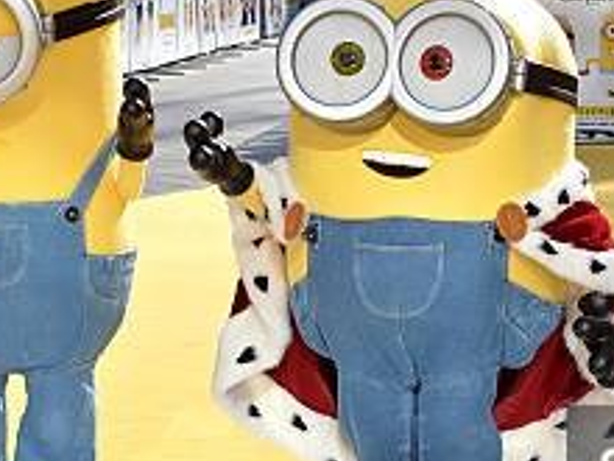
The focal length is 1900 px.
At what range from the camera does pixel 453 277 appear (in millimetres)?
4272

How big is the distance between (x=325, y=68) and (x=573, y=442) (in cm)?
110

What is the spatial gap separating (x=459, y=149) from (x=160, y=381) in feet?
10.1

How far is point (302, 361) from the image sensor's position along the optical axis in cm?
463

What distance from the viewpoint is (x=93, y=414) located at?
518 centimetres

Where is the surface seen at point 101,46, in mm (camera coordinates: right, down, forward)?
(-531, -478, 4987)

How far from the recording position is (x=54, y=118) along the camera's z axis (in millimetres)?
4877

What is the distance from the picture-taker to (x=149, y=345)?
770 cm

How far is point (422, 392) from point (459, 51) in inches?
31.4

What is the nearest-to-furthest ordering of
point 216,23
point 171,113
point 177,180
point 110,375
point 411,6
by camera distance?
point 411,6
point 110,375
point 177,180
point 171,113
point 216,23

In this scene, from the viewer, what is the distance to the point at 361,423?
14.5 feet

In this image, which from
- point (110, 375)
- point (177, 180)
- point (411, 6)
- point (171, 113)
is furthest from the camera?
point (171, 113)

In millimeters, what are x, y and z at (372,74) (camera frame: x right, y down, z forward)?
(144, -342, 4169)

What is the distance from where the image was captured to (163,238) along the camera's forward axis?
33.5 feet

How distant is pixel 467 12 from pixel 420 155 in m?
0.34

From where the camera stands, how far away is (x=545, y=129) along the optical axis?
4.35 metres

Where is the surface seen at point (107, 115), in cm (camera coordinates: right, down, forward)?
(-52, -30, 500)

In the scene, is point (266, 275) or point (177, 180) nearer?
point (266, 275)

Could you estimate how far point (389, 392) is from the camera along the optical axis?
4372 millimetres

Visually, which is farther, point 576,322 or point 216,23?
point 216,23

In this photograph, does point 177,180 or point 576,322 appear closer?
point 576,322

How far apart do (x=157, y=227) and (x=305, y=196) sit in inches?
244

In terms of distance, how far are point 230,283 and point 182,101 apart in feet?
29.9
